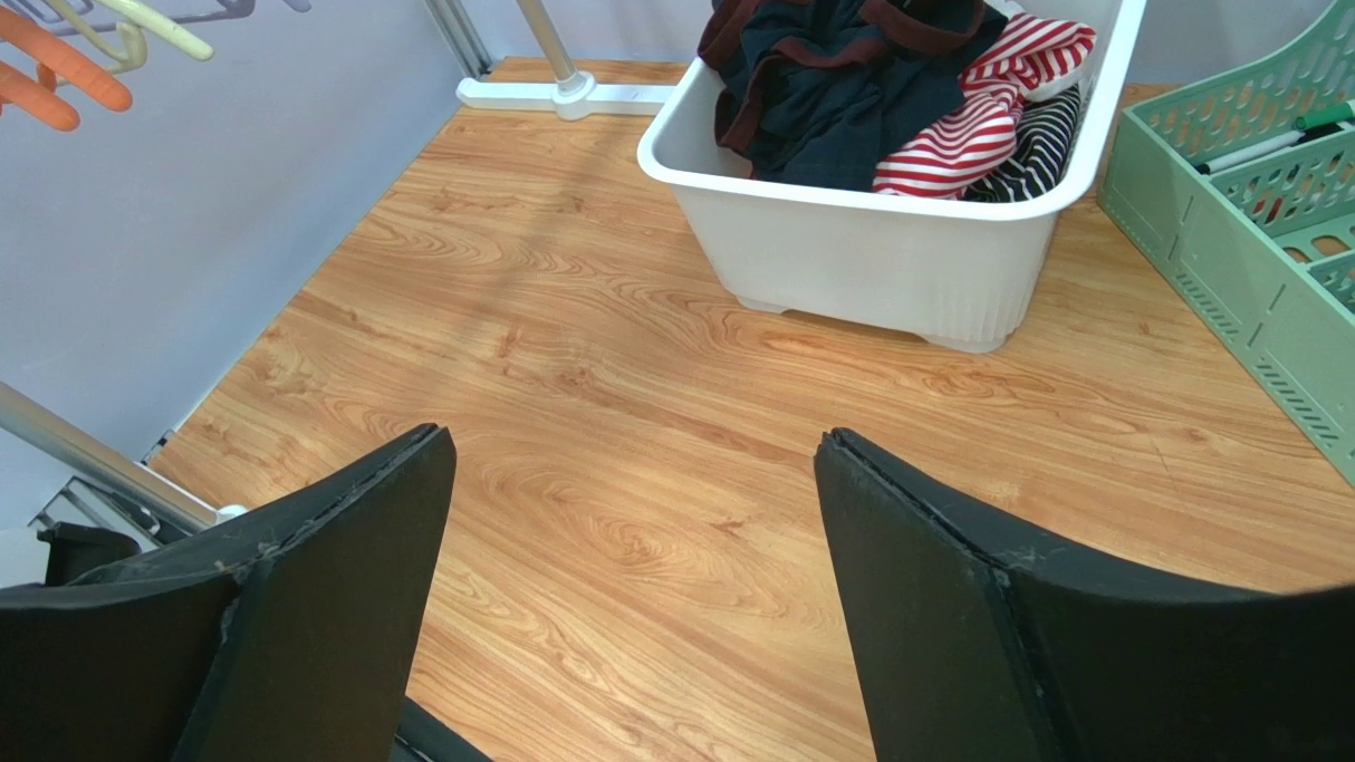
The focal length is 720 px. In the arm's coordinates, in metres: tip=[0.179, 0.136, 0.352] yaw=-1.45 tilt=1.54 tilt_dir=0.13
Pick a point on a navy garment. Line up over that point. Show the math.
Navy garment: at (815, 76)
Spot straight below the gripper: (817, 738)
Gap right in the picture ≈ 0.071 m
Gap up in the picture ≈ 0.348 m
Picture right, in the arm's axes = (cos(yaw), sin(yaw)) = (cos(-1.45), sin(-1.45)) = (0.121, -0.993)
Picture up, in the arm's axes = (-sin(yaw), cos(yaw)) = (0.993, 0.121)
Move = gap right × picture right + gap up × picture up = 0.071 × (0.121, -0.993) + 0.348 × (0.993, 0.121) = (0.354, -0.028) m
Target = tip + move = (0.179, 0.136) + (0.354, -0.028) = (0.533, 0.108) m
Distance to move = √(0.354² + (-0.028)²) = 0.355 m
Lined up to begin with (within 0.02 m)? 0.355 ≥ 0.02, so no
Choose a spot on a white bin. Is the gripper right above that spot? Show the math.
White bin: at (866, 260)
Spot straight below the gripper: (817, 738)
Gap right in the picture ≈ 0.081 m
Gap up in the picture ≈ 0.251 m
Picture right, in the arm's axes = (cos(yaw), sin(yaw)) = (cos(-1.45), sin(-1.45)) = (0.121, -0.993)
Picture up, in the arm's axes = (-sin(yaw), cos(yaw)) = (0.993, 0.121)
Move = gap right × picture right + gap up × picture up = 0.081 × (0.121, -0.993) + 0.251 × (0.993, 0.121) = (0.259, -0.050) m
Target = tip + move = (0.179, 0.136) + (0.259, -0.050) = (0.438, 0.086) m
Distance to move = √(0.259² + (-0.050)²) = 0.264 m
Lined up (within 0.02 m)? 0.264 ≥ 0.02, so no
